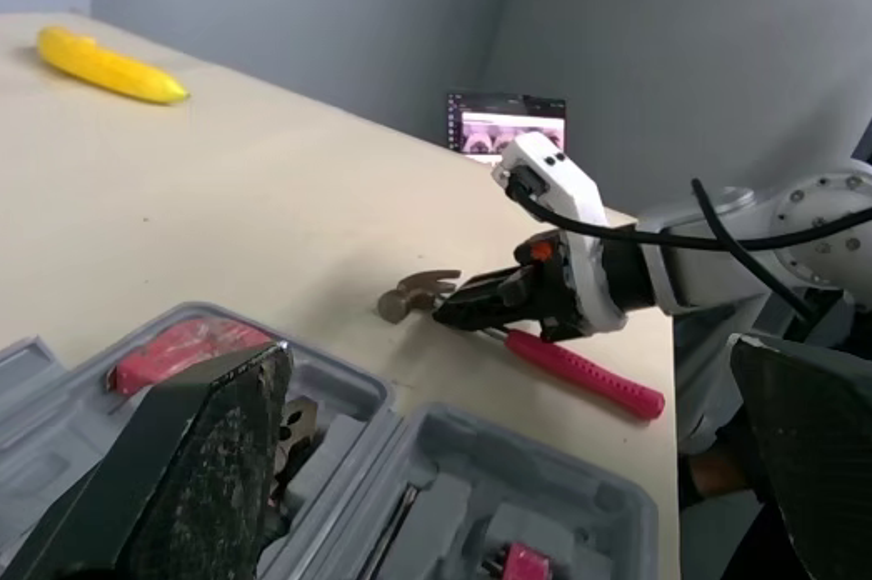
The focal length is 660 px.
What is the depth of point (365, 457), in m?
0.263
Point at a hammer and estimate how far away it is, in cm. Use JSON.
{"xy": [422, 289], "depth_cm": 41.3}
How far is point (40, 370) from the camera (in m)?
0.250
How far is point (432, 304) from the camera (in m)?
0.411
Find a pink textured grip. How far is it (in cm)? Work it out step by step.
Location: (641, 400)
Endpoints: (507, 339), (663, 411)
Size in the image = √((663 - 507)² + (411 - 339)²) = 172 px
Actual size ≈ 9.8 cm
Depth = focal length · actual size / size in the image = 660 · 9.8 / 172 = 37.6 cm
